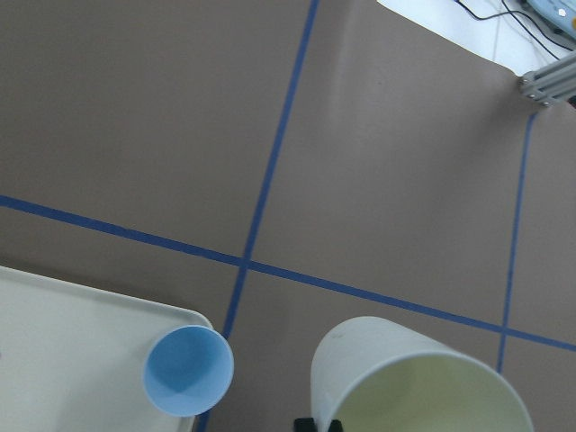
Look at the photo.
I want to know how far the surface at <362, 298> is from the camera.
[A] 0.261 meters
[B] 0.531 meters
B

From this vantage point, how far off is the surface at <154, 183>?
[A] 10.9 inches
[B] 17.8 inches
B

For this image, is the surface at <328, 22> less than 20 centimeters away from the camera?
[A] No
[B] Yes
A

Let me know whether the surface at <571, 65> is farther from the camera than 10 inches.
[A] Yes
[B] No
A

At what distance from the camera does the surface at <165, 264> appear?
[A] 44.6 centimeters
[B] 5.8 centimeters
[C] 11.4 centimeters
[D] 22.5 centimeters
A

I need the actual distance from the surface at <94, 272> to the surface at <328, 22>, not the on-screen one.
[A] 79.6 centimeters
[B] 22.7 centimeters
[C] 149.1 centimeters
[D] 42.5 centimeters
D

